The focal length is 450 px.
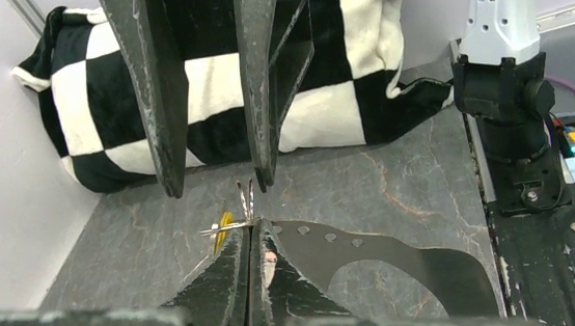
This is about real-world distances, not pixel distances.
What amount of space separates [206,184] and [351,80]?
0.317 metres

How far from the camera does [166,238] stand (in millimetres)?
727

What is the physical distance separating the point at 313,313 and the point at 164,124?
0.090 m

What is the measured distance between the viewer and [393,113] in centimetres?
67.3

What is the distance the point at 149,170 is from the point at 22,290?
30.0 centimetres

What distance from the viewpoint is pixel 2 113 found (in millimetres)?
776

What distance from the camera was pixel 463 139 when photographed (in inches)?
24.73

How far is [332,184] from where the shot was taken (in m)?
0.664

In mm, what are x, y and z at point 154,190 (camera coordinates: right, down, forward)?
(-259, 53, 852)

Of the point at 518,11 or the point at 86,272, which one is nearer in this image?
the point at 518,11

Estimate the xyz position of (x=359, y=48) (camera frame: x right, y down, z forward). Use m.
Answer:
(0.102, -0.164, 0.654)

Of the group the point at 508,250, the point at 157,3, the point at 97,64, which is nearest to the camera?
the point at 157,3

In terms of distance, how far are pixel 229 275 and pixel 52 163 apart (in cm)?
88.4

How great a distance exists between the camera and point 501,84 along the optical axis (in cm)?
46.4

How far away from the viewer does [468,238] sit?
1.679ft

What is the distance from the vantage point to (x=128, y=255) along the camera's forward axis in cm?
73.3

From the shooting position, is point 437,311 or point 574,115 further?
point 574,115
